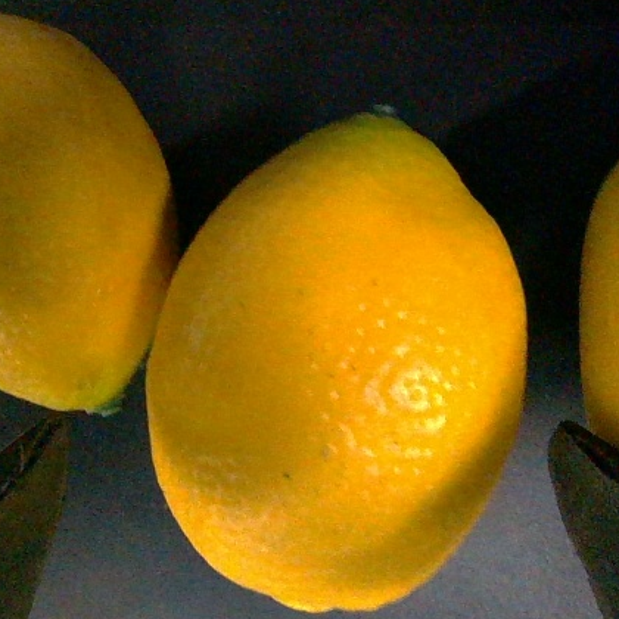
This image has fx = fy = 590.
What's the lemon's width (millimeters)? I'd estimate 59 mm.
